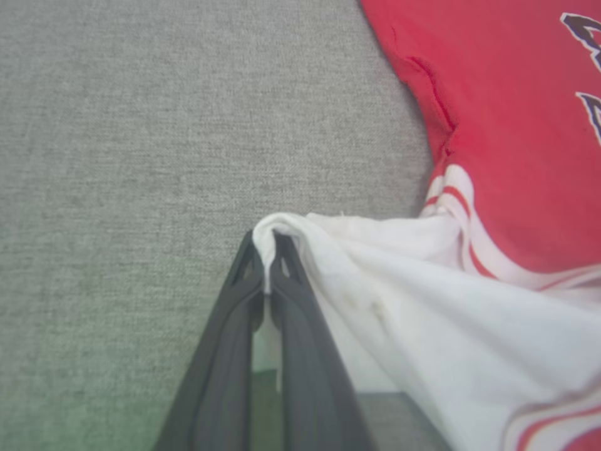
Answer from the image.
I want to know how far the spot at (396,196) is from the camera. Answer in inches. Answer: Depth: 4.7 in.
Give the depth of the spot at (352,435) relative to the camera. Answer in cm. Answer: About 5.2 cm from the camera.
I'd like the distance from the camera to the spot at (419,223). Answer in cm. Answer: 11.1 cm or so.
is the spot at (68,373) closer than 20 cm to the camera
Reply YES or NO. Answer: YES
